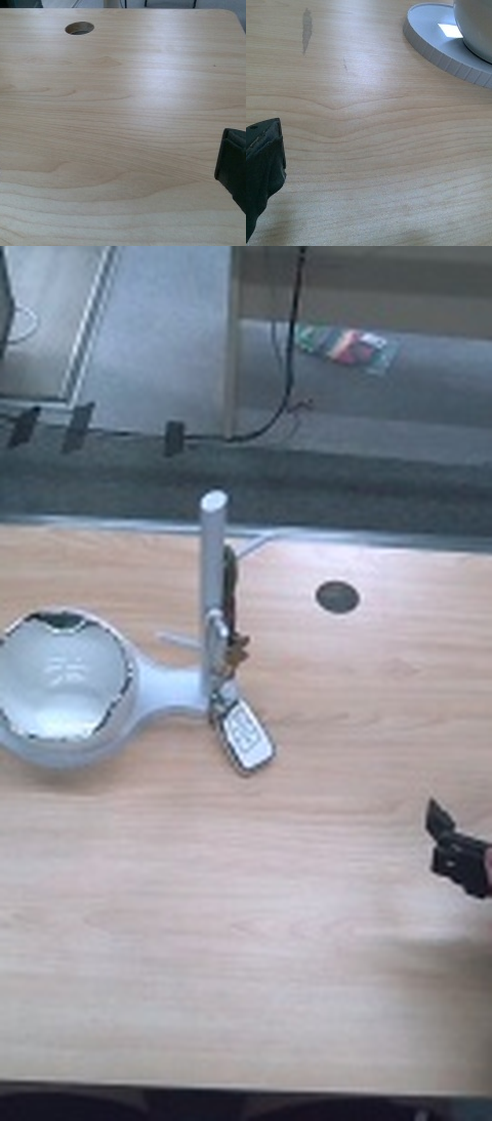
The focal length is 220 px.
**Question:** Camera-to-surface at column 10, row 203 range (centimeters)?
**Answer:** The surface at column 10, row 203 sits about 16.3 centimeters away.

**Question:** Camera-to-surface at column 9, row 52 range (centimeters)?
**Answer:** The surface at column 9, row 52 sits about 31.3 centimeters away.

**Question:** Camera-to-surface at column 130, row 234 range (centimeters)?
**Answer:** The surface at column 130, row 234 sits about 15.6 centimeters away.

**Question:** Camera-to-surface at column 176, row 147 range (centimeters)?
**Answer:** The surface at column 176, row 147 sits about 20.8 centimeters away.

